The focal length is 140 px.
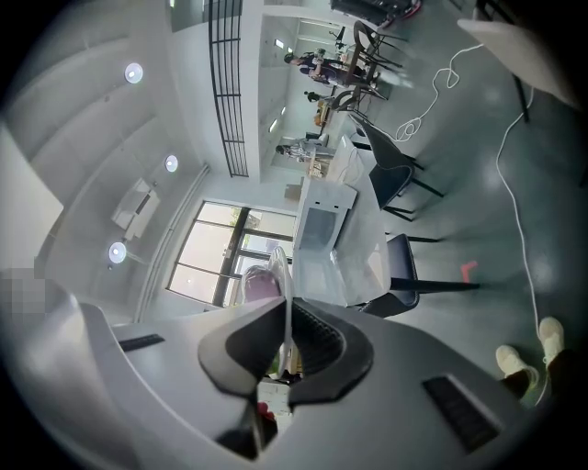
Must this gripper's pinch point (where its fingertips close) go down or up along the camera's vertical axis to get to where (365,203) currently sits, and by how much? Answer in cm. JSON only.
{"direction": "up", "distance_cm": 18.6}

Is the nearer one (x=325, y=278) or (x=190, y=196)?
(x=325, y=278)

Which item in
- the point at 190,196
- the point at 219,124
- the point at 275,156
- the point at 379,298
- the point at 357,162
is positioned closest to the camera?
the point at 379,298

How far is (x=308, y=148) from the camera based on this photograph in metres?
2.632

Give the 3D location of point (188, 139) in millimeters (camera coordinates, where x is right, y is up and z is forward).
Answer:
(-3580, 3189, 3559)

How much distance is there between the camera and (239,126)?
333.9 centimetres

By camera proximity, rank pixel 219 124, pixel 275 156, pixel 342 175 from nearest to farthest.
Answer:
pixel 342 175 < pixel 219 124 < pixel 275 156

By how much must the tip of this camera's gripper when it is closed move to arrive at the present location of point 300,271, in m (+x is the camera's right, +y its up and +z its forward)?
(0.048, -0.152, 0.611)

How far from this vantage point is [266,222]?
484.4 centimetres

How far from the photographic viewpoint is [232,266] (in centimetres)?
406.6

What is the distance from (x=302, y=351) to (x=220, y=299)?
4.557 meters

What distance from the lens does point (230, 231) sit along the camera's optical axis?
14.698 ft

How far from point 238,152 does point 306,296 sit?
16.661ft

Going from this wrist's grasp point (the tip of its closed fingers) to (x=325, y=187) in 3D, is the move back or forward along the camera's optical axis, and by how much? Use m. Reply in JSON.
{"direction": "forward", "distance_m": 0.522}

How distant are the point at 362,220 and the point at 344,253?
0.686 ft

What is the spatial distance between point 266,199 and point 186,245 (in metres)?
3.267

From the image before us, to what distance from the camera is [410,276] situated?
20.91 inches

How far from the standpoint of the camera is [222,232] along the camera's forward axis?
4.426 metres

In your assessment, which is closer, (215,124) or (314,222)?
(314,222)

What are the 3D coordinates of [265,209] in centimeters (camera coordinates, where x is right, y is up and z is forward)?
(-97.1, 82.2, 486.3)

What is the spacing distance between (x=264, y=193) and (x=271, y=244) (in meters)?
1.937

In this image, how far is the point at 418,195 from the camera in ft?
3.118

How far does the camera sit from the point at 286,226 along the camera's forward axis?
488.3cm

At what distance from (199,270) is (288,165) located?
5209mm

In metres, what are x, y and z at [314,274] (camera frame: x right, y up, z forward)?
(0.114, -0.220, 0.715)

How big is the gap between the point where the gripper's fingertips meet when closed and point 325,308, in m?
0.037

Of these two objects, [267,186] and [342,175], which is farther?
[267,186]
